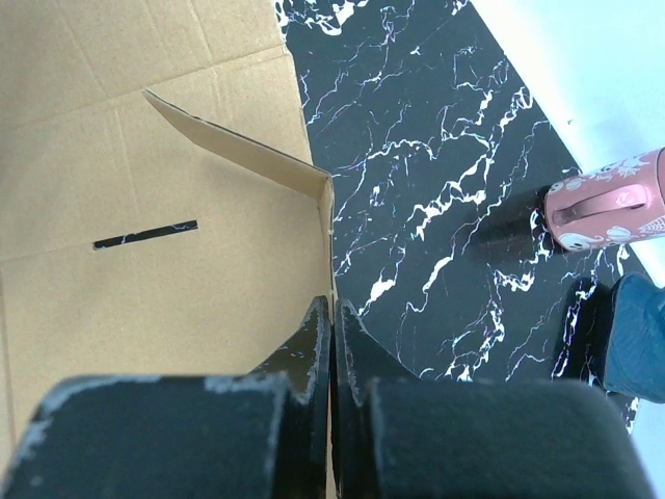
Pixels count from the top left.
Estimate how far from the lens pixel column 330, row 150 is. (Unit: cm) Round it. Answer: 33 centimeters from the camera.
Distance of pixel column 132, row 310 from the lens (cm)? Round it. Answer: I'd estimate 20 centimeters.
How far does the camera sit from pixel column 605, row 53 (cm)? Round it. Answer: Close to 45 centimeters.
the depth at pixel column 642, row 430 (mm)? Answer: Roughly 500 millimeters from the viewpoint.
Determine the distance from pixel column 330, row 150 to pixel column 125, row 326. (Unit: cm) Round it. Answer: About 21 centimeters apart.
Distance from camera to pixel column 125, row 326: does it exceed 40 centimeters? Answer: No
